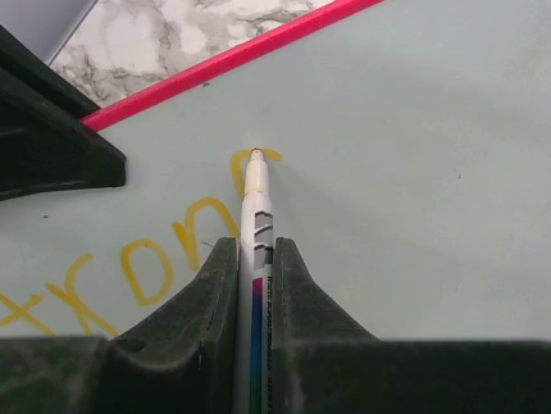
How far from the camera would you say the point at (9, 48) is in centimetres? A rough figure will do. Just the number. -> 16
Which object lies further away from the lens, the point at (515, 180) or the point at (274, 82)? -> point at (515, 180)
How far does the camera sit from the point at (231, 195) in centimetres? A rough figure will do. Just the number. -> 19
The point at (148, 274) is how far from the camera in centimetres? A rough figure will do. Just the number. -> 21
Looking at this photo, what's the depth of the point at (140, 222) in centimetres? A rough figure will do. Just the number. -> 19
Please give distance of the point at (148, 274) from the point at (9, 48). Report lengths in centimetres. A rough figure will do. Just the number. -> 10
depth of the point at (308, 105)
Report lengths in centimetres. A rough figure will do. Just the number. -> 18
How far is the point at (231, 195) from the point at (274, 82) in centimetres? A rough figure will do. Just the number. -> 5
